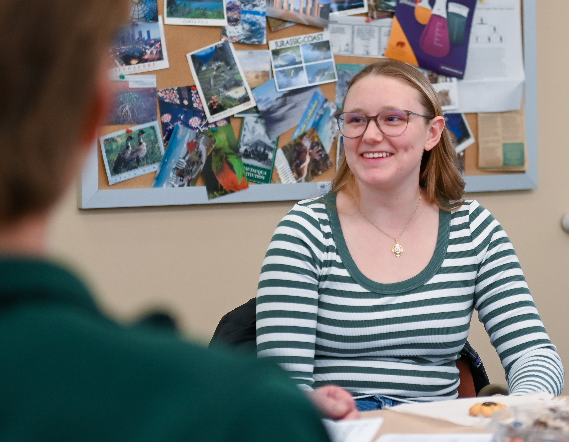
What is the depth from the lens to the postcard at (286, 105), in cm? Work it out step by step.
Edges: (262, 118), (318, 85)
Physical size across the view ≈ 15.5 cm
Size in the image = √((318 − 262)² + (118 − 85)²) = 65 px
Focal length ≈ 1260 px
Depth = focal length × physical size / size in the image = 1260 × 15.5 / 65 = 300.5 cm
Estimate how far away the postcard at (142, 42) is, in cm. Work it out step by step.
Edges: (109, 50), (165, 42)
Physical size across the view ≈ 13.1 cm
Size in the image = √((165 − 109)² + (50 − 42)²) = 57 px
Depth = focal length × physical size / size in the image = 1260 × 13.1 / 57 = 289.6 cm
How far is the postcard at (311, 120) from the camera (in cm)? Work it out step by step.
Edges: (316, 92), (292, 140)
Physical size across the view ≈ 13.0 cm
Size in the image = √((316 − 292)² + (140 − 92)²) = 54 px
Depth = focal length × physical size / size in the image = 1260 × 13.0 / 54 = 303.3 cm
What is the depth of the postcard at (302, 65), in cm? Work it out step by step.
Edges: (271, 67), (333, 55)
Physical size across the view ≈ 15.1 cm
Size in the image = √((333 − 271)² + (67 − 55)²) = 63 px
Depth = focal length × physical size / size in the image = 1260 × 15.1 / 63 = 302.0 cm
